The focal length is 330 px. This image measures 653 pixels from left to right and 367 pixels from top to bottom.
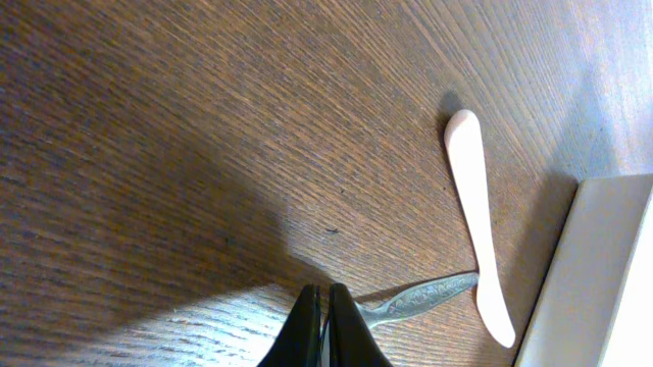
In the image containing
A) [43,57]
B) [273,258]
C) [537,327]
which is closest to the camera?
[43,57]

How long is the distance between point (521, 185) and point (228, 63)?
188 mm

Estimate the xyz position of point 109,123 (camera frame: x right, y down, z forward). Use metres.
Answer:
(-0.045, -0.013, 0.068)

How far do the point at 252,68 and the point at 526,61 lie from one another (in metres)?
0.163

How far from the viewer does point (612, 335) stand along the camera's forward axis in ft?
0.641

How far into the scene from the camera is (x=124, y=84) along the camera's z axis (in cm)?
6.9

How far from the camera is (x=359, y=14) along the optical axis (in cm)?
10.4

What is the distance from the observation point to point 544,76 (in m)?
0.196

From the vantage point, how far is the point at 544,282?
0.254 m

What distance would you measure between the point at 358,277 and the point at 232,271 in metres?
0.051

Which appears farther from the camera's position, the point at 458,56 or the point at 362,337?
the point at 458,56

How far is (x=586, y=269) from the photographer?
0.228 m

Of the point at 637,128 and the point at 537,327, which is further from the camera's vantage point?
the point at 637,128

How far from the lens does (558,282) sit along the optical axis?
24.0 centimetres

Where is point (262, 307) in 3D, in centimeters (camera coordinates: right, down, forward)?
(-1.9, 3.7, 9.9)

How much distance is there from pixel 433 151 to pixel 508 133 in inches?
2.68

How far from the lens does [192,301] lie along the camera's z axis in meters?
0.085
